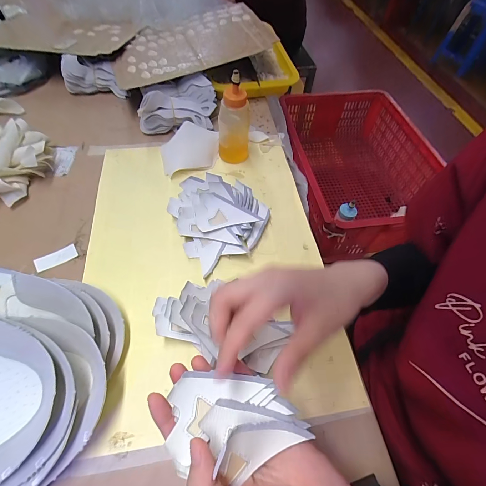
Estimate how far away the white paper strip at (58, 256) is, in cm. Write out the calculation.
Opposite edges: (34, 267), (76, 249)
True span ≈ 6.1 cm
Span in the image = sqrt((76 - 34)^2 + (267 - 249)^2) = 46 px
Focal length ≈ 280 px
Distance from the camera = focal length * true span / span in the image = 280 * 6.1 / 46 = 37.1 cm
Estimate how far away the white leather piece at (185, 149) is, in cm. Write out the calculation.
Opposite edges: (160, 149), (218, 149)
True span ≈ 10.0 cm
Span in the image = 218 - 160 = 58 px
Distance from the camera = focal length * true span / span in the image = 280 * 10.0 / 58 = 48.3 cm
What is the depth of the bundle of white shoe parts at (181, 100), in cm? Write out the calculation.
Opposite edges: (139, 105), (216, 104)
True span ≈ 14.6 cm
Span in the image = sqrt((216 - 139)^2 + (105 - 104)^2) = 77 px
Distance from the camera = focal length * true span / span in the image = 280 * 14.6 / 77 = 53.1 cm
